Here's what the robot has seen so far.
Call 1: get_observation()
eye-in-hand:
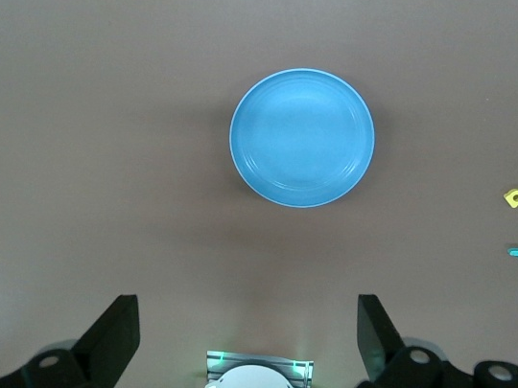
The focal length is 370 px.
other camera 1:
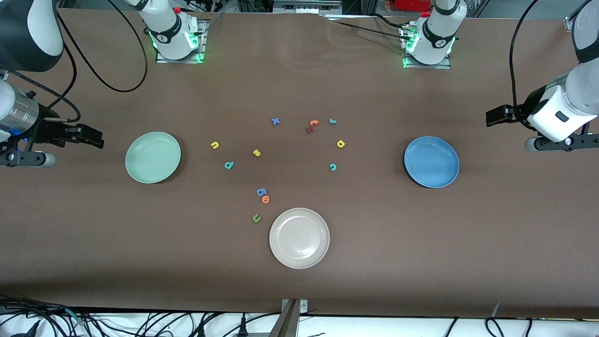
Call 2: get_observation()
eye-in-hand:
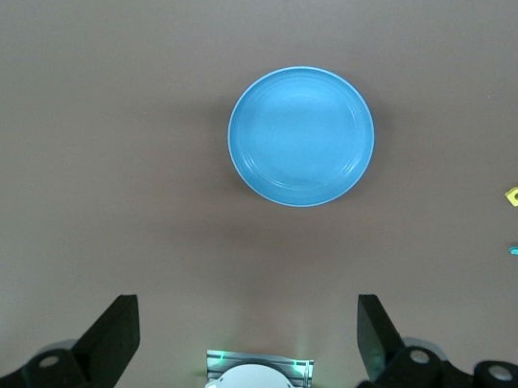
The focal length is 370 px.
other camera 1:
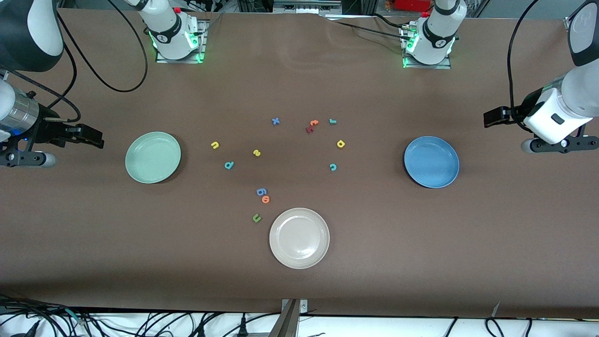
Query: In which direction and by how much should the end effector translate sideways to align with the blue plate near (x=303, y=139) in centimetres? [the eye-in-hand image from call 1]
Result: right 5.4 cm
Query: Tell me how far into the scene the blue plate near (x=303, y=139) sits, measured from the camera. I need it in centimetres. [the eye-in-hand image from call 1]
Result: 52.8 cm
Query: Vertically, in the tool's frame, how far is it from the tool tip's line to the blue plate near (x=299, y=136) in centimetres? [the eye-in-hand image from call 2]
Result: up 6.7 cm
